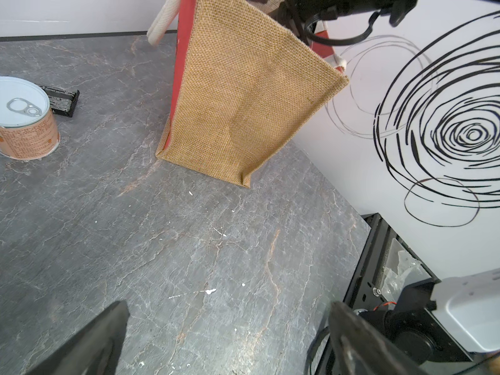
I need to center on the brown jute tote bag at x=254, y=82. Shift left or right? I'm going with right.
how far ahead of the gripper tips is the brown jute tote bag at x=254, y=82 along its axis Still 245 mm.
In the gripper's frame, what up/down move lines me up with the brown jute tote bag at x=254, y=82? The gripper should go 81 mm up.
